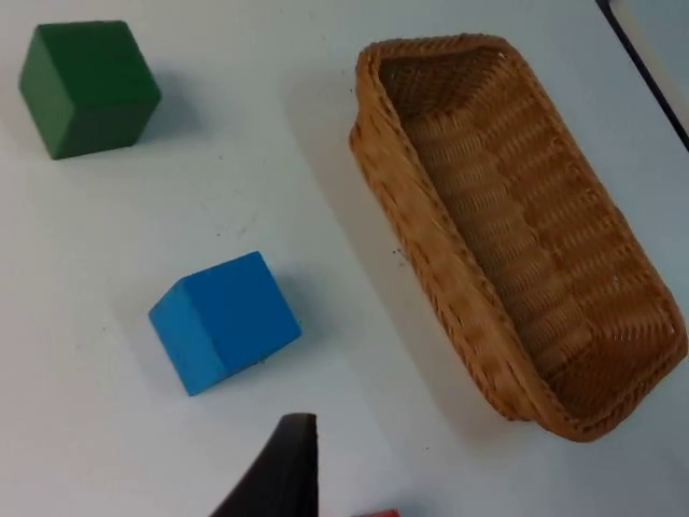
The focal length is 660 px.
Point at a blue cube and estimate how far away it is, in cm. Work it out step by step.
Location: (223, 318)
Endpoints: (166, 348), (278, 290)
Size in the image = √((278 - 166)² + (348 - 290)²) = 126 px
Actual size ≈ 6.7 cm
Depth = focal length · actual size / size in the image = 660 · 6.7 / 126 = 35.1 cm
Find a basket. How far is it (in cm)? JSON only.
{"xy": [558, 315], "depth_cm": 53.7}
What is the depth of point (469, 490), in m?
0.423
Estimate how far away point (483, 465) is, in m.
0.439
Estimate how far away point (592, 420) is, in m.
0.415
